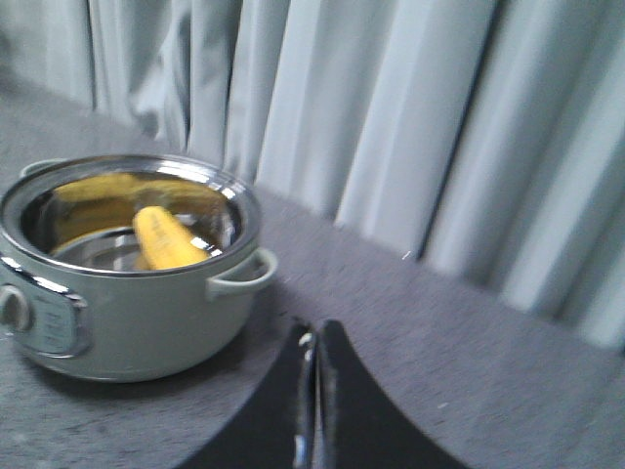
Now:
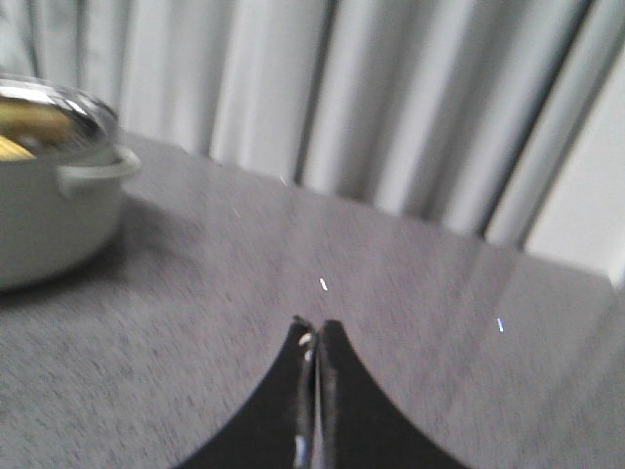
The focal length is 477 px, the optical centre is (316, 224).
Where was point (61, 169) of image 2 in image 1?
[209, 278]
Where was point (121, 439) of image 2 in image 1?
out of view
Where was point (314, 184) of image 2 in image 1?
[439, 263]
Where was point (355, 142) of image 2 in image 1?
[490, 228]
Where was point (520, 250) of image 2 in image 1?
out of view
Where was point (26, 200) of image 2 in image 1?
[176, 306]
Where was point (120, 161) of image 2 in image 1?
[260, 265]
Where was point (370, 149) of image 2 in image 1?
[505, 235]
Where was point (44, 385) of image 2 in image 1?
out of view
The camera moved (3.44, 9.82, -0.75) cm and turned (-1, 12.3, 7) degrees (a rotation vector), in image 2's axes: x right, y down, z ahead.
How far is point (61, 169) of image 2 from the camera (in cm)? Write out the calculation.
In image 1: (209, 278)
Lens distortion: small
With the camera's turn undone = (209, 278) rotated by (1, -12.3, -7) degrees = (102, 293)
Shift in y = 293 − 169 = 124 px
Pixels from centre = 293 − 224 = 69 px
Depth = (focal length × move down − pixels from centre × move ahead) / shift = (477 × 9.82 − 69 × (-0.75)) / 124 = (4684.14 − (-51.75)) / 124 = 4735.89 / 124 = 38.2 cm
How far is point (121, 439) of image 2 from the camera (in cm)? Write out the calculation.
In image 1: out of view, so can't triangulate
Estimated depth ≈ 31.9 cm
